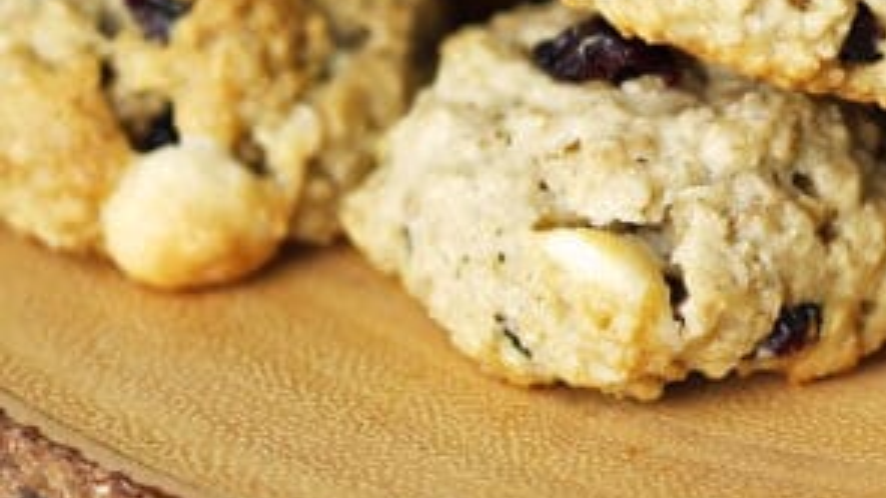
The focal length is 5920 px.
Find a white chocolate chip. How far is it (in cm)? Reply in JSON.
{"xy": [193, 217], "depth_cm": 42.1}
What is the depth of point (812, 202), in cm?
41.4
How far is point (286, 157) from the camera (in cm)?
42.7
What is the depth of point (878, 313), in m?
0.416
